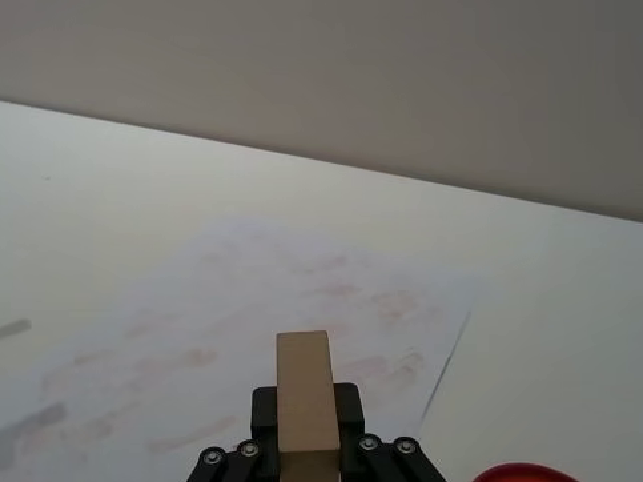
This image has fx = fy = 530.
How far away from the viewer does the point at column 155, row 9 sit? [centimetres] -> 51.2 cm
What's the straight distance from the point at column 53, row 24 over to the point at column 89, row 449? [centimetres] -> 51.0 cm
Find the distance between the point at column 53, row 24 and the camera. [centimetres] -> 57.3 cm
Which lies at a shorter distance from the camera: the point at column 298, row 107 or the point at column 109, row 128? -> the point at column 298, row 107
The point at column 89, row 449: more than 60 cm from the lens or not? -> no
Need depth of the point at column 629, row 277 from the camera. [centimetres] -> 36.3 cm
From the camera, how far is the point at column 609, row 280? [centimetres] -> 36.2 cm
